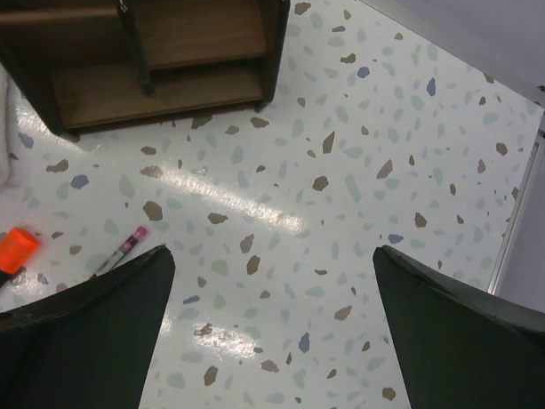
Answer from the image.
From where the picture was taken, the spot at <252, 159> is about 36.2 cm away.
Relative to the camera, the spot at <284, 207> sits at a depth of 37.0 cm.
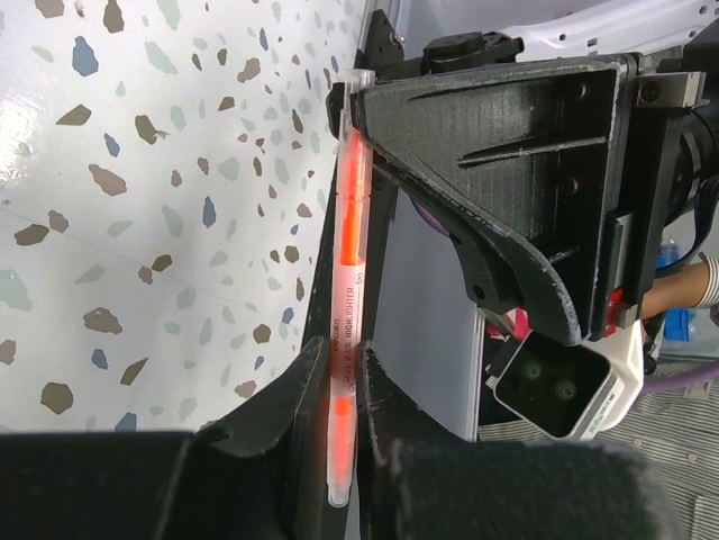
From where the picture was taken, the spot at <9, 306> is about 18.6 cm away.
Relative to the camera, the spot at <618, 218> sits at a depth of 14.8 cm.
